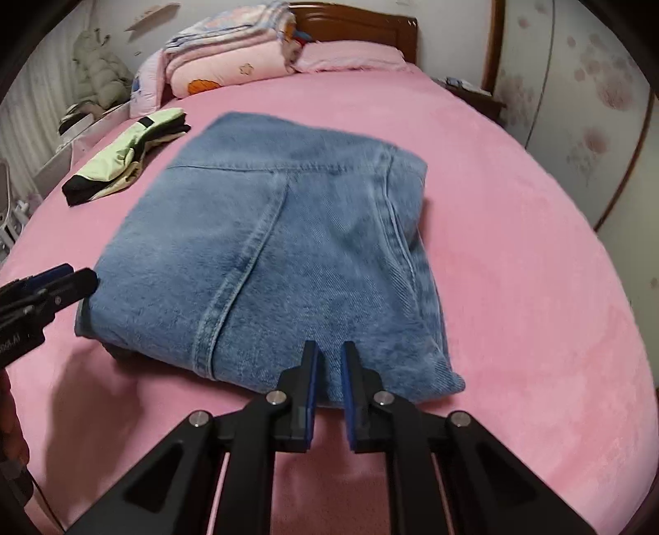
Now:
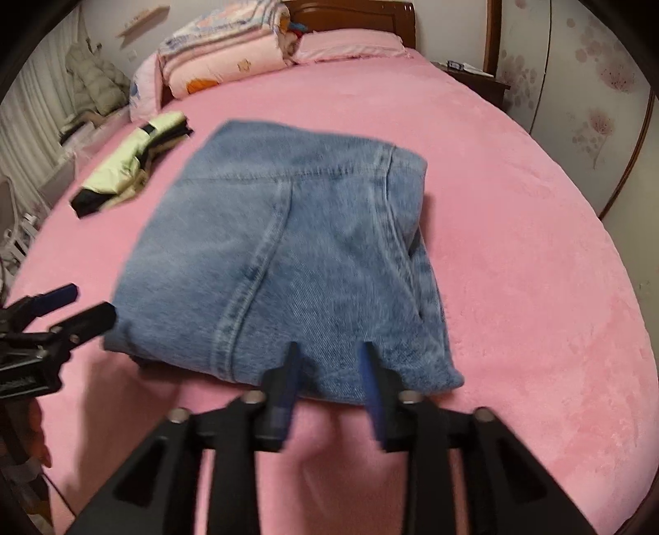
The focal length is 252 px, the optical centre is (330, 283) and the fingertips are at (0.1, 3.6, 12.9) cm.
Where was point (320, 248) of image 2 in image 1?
[315, 242]
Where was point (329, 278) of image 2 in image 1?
[324, 273]
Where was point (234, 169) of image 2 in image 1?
[230, 159]
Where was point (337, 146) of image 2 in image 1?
[337, 144]
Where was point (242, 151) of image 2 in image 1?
[239, 141]
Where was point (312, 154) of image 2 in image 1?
[312, 149]
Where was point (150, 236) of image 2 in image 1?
[137, 219]
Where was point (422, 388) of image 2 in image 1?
[421, 392]
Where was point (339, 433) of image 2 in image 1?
[328, 434]
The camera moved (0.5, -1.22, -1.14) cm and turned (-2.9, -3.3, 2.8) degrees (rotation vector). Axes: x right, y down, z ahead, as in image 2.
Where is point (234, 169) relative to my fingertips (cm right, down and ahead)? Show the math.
Same point in image 1: (230, 159)
Lens distortion: too large to triangulate
Estimated depth ≈ 21.9 cm
Right of the camera ≈ -9.6 cm
Down from the camera ≈ -11.4 cm
From the fingertips = (right, down, depth) − fingertips = (-9.6, -11.4, 21.9) − (0.1, 3.6, 12.9) = (-9.7, -15.0, 9.0) cm
Would closing now pinch that exact spot? no
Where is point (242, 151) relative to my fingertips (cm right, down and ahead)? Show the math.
Same point in image 1: (239, 141)
Lens distortion: too large to triangulate
Estimated depth ≈ 23.1 cm
Right of the camera ≈ -9.4 cm
Down from the camera ≈ -14.2 cm
From the fingertips = (right, down, depth) − fingertips = (-9.4, -14.2, 23.1) − (0.1, 3.6, 12.9) = (-9.5, -17.8, 10.2) cm
Would closing now pinch that exact spot? no
